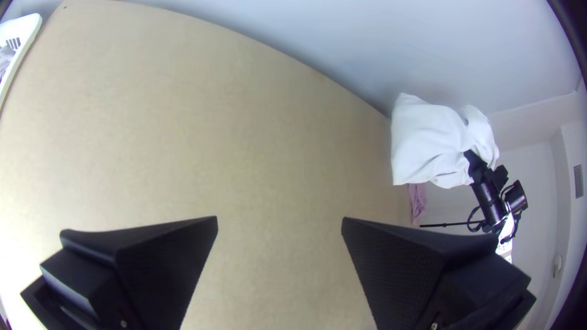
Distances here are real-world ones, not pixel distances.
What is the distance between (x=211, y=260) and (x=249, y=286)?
0.072 metres

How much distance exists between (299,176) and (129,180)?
268 mm

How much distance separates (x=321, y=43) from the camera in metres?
0.485

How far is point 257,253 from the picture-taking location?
29.3cm

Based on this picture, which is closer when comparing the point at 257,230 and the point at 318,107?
the point at 257,230

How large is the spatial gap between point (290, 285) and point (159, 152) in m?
0.285

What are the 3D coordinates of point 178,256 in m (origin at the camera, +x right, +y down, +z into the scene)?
(-0.037, 0.032, 0.067)

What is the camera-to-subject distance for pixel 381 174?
1.814 ft

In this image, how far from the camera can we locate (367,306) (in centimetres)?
43.8

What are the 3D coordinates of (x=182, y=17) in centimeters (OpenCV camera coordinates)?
(-17.1, -27.1, 27.5)

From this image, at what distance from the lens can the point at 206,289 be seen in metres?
0.237

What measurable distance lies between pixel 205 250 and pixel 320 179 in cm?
32.4

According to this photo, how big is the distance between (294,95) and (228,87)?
0.140 meters

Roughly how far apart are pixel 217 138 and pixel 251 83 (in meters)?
0.122

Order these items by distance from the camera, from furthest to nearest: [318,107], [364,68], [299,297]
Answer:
[364,68]
[318,107]
[299,297]

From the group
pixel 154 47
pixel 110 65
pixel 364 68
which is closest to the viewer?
pixel 110 65

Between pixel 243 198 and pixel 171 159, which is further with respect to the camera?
pixel 243 198

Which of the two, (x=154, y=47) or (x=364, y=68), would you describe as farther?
(x=364, y=68)

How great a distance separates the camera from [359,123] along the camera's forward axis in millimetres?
526

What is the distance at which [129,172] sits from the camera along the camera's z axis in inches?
8.24

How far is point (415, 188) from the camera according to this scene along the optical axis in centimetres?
66.6

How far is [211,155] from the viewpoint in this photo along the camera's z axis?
27.9 centimetres

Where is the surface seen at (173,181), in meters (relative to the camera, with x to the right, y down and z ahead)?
(-0.132, 0.016, 0.242)
